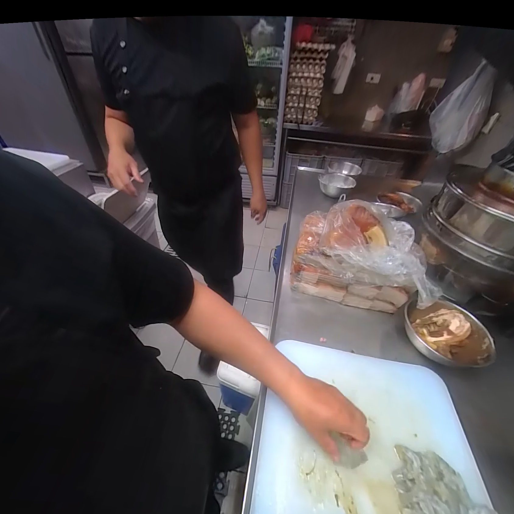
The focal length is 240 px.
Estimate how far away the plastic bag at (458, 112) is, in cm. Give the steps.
Edge pixels: (495, 77), (431, 142)
True size ≈ 37.7 cm
Size in pixels = √((495 - 431)² + (142 - 77)²) = 91 px
Depth = focal length × true size / size in pixels = 240 × 37.7 / 91 = 99.4 cm
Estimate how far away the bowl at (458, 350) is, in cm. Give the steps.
Edge pixels: (407, 337), (492, 337)
True size ≈ 19.5 cm
Size in pixels = 492 - 407 = 85 px
Depth = focal length × true size / size in pixels = 240 × 19.5 / 85 = 55.1 cm
